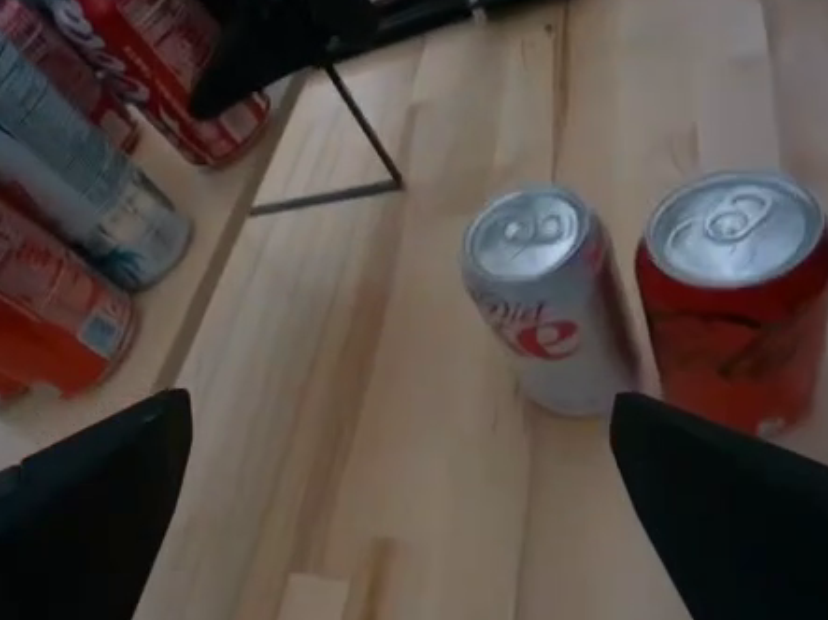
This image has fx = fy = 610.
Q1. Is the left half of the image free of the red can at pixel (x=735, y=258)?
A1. Yes

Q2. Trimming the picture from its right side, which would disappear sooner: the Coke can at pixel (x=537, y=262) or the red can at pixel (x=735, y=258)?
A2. The red can

